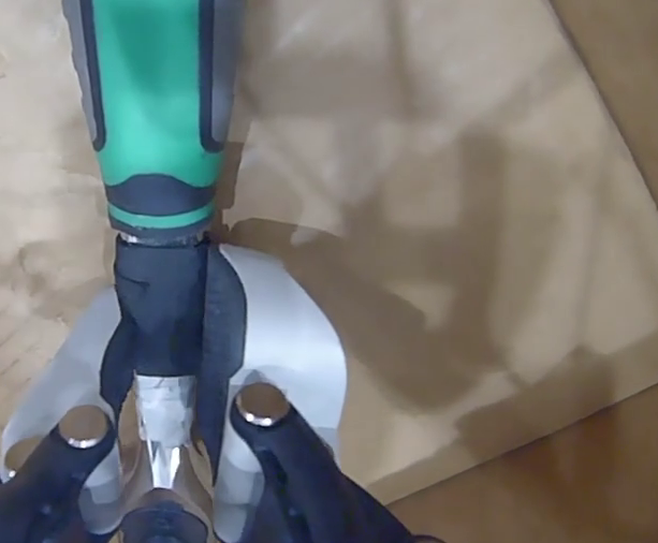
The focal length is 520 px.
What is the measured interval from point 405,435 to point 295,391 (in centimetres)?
12.0

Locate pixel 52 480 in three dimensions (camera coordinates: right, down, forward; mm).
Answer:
(-40, 32, 70)

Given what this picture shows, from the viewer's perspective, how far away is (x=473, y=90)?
0.14 m

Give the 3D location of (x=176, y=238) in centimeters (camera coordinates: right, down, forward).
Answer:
(-3.4, -0.7, 11.0)

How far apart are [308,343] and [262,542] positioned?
0.03m

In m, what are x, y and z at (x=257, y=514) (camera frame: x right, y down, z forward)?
(-0.012, 0.039, 0.082)

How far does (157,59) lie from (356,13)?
5.5 centimetres

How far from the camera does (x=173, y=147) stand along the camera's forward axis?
0.324ft

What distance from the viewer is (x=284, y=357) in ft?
0.31

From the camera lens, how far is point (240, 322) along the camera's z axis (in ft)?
0.32

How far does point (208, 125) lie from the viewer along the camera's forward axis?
0.327 ft

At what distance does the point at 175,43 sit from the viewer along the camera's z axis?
8.9 centimetres

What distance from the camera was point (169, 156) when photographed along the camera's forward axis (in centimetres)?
9.9

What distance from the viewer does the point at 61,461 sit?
0.07m

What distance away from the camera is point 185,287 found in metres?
0.12
